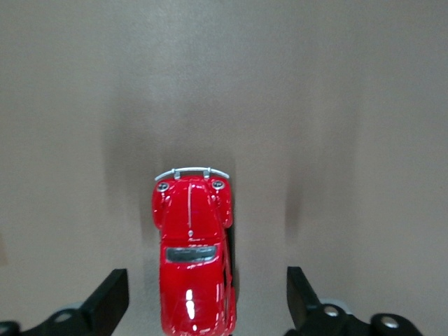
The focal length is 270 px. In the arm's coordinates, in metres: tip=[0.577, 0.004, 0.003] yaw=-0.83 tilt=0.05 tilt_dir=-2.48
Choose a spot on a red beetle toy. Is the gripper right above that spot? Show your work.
Red beetle toy: pixel (193, 245)
Spot straight below the gripper: (209, 273)
Offset right in the picture ≈ -0.007 m
Offset up in the picture ≈ 0.025 m
Picture right, in the arm's axes = (cos(yaw), sin(yaw)) = (cos(-0.83), sin(-0.83)) = (0.675, -0.738)
Picture up, in the arm's axes = (-sin(yaw), cos(yaw)) = (0.738, 0.675)
Move = offset right × picture right + offset up × picture up = -0.007 × (0.675, -0.738) + 0.025 × (0.738, 0.675) = (0.014, 0.022) m
New position = tip + move = (0.577, 0.004) + (0.014, 0.022) = (0.591, 0.026) m
Length of the move = √(0.014² + 0.022²) = 0.026 m
Lined up (within 0.02 m)? 0.026 ≥ 0.02, so no
